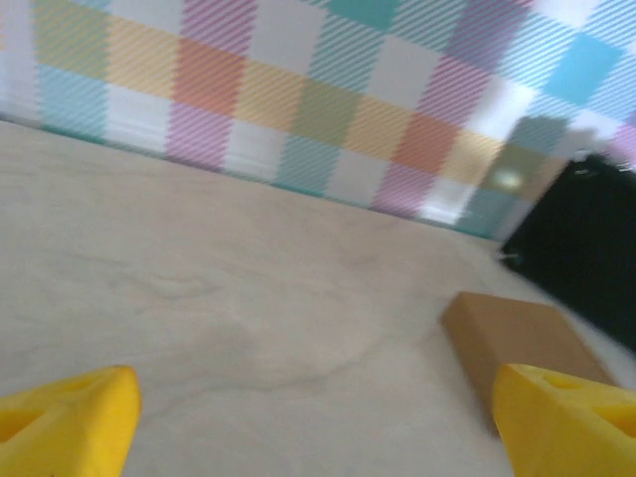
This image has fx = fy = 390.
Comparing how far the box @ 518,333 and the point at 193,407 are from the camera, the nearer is the point at 193,407.
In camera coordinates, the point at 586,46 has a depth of 56.4 cm.
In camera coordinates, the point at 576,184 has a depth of 54.4 cm.
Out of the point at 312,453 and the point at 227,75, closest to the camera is the point at 312,453.
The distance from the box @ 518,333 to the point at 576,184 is 25.7 cm.
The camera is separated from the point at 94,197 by 45.9 cm.
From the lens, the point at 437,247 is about 63.2 cm away.
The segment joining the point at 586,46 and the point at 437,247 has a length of 36.2 cm.
